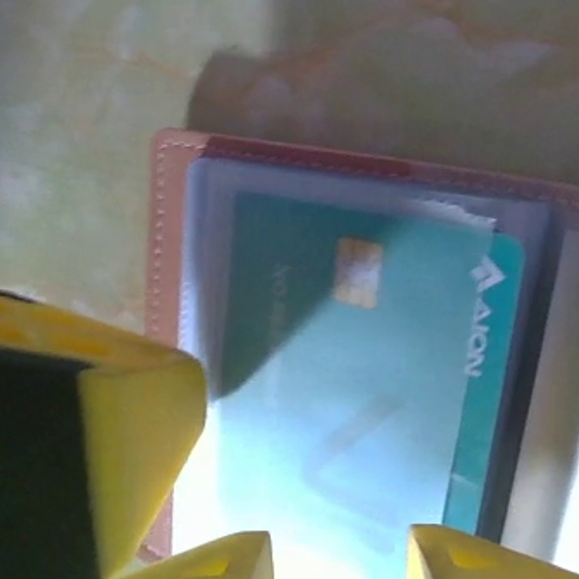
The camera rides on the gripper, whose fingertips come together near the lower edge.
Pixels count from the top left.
Up-down offset from the TCP line to the teal card at pixel column 366, row 383, per the wrist camera (cm)?
up 1.0 centimeters

Is the teal card at pixel column 366, row 383 beyond where the jaws end up after a 1 centimeter advance along their pointing direction?
yep

